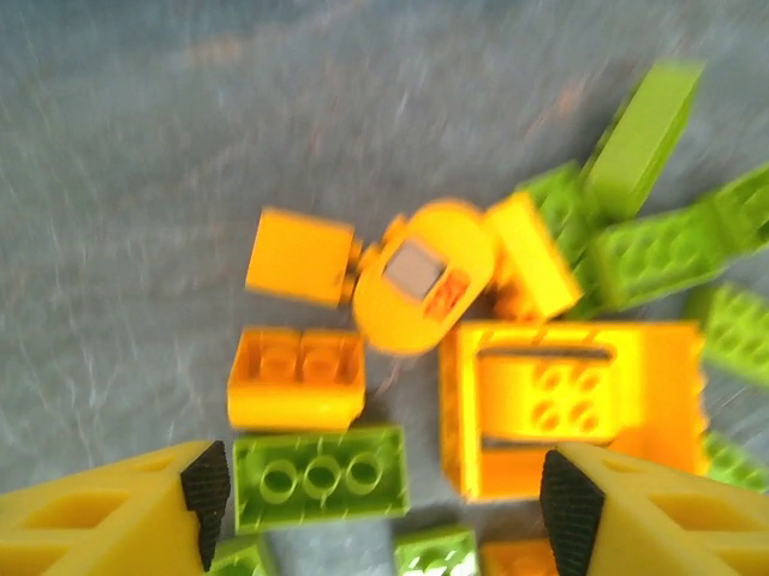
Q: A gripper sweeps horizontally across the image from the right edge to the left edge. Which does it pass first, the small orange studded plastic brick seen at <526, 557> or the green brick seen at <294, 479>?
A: the small orange studded plastic brick
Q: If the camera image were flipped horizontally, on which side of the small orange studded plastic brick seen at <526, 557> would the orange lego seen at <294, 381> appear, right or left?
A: right
